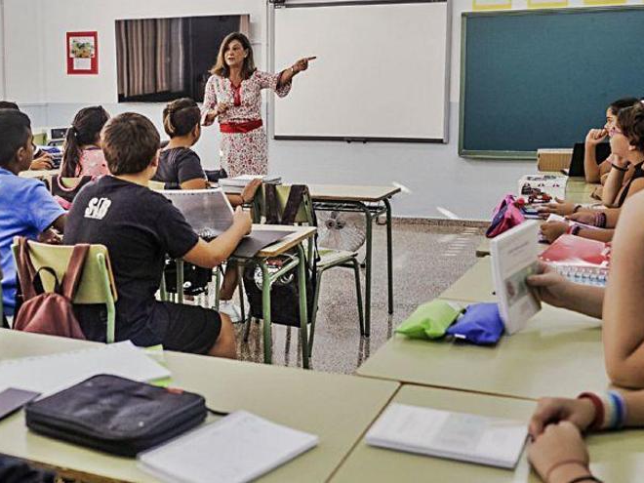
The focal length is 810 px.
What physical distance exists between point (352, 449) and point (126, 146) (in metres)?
1.69

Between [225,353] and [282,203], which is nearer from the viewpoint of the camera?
[225,353]

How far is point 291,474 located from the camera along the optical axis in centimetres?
121

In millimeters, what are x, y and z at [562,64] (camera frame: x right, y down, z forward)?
(2097, -1541, 6981)

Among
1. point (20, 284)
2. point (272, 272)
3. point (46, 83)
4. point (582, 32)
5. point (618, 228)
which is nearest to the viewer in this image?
point (618, 228)

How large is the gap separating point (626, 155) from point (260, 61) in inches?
194

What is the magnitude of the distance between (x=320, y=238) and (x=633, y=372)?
3724 millimetres

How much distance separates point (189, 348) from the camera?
2.83 m

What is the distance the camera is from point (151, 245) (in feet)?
8.86

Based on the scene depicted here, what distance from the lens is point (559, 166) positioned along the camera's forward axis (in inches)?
237

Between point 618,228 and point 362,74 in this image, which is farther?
point 362,74

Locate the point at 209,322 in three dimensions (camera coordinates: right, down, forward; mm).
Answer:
(-403, 290, 2928)

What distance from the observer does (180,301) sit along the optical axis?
3401 mm

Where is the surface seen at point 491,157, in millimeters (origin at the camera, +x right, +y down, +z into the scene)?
(1556, -772, 7392)

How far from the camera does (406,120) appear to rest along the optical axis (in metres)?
7.60

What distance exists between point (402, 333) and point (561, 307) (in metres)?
0.39

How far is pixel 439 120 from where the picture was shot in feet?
24.6

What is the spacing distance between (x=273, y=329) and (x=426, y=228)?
3.40 meters

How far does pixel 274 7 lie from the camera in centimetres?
784

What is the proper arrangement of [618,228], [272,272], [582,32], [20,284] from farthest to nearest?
[582,32], [272,272], [20,284], [618,228]

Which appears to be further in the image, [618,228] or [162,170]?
[162,170]

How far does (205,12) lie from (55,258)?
618cm

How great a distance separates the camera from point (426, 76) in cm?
742
